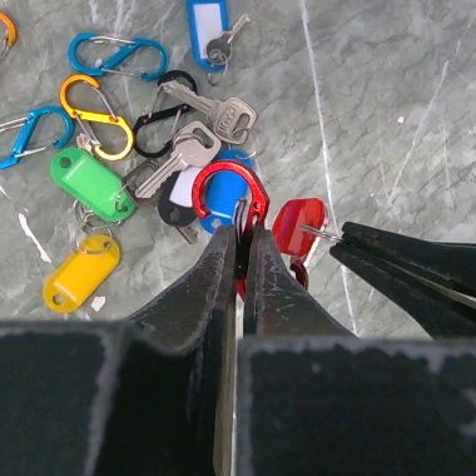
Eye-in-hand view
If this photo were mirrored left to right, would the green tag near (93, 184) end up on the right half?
yes

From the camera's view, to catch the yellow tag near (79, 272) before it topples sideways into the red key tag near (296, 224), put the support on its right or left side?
right

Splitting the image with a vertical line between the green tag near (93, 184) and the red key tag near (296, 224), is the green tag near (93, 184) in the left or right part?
left

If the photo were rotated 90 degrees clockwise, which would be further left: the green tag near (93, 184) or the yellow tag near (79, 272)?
the yellow tag

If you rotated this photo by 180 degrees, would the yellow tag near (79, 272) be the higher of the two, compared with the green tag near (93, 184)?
yes

